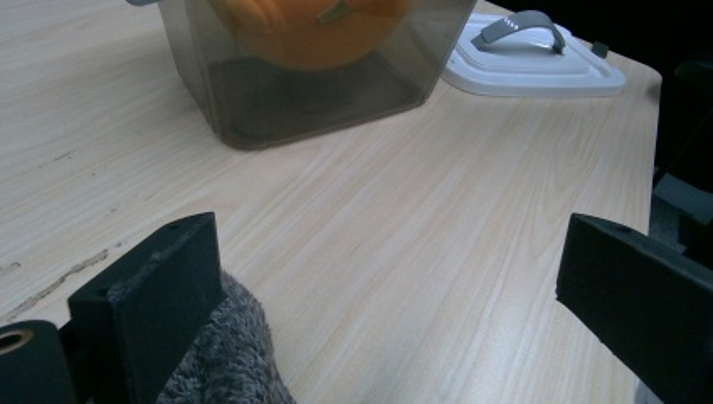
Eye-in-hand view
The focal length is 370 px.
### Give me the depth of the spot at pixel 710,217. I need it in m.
1.279

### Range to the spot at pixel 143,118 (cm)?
26.1

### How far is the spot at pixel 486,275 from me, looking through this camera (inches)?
8.7

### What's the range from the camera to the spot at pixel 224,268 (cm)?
19.6

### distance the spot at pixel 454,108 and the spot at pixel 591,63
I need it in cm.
22.6

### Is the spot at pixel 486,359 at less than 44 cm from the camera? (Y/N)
Y

